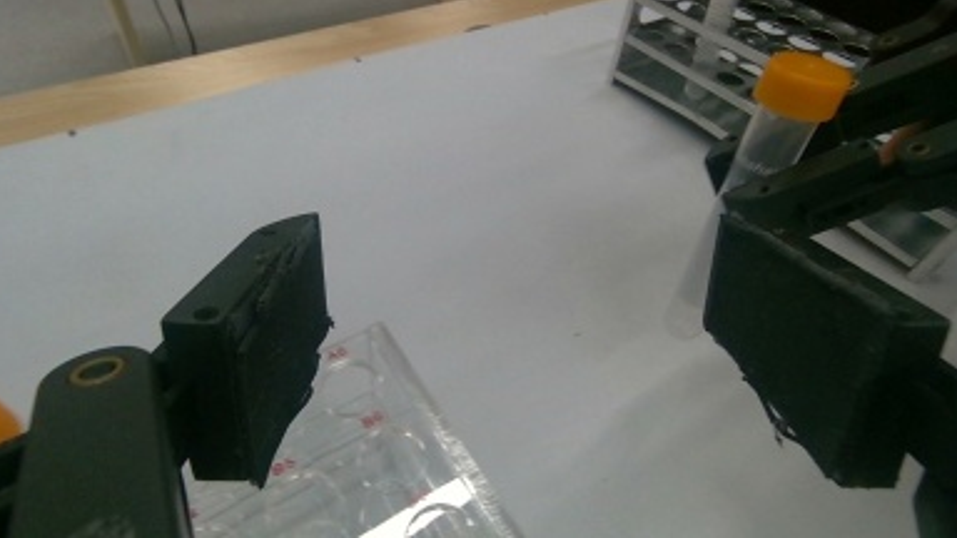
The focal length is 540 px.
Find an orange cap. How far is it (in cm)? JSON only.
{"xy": [803, 83], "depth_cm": 14.2}
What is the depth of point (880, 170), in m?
0.15
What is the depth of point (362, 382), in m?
0.16
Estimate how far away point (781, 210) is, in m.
0.16
